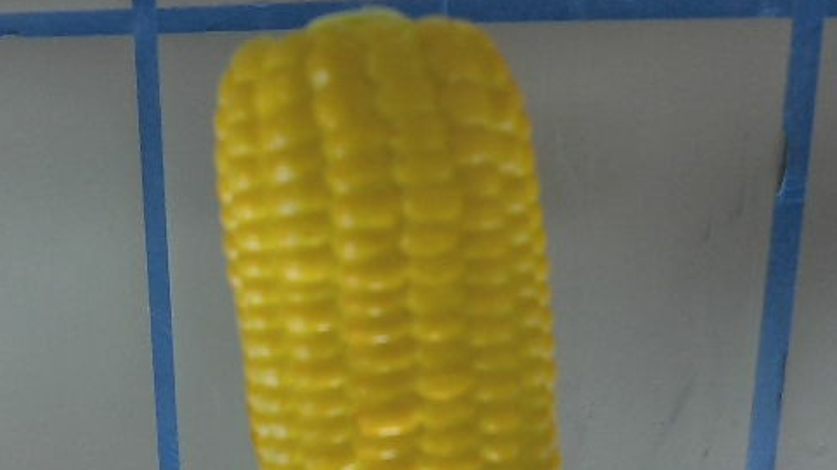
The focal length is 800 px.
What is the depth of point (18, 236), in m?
0.34
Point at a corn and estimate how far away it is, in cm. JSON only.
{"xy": [376, 176], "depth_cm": 10.4}
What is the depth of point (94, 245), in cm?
33.8
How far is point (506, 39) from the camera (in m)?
0.29
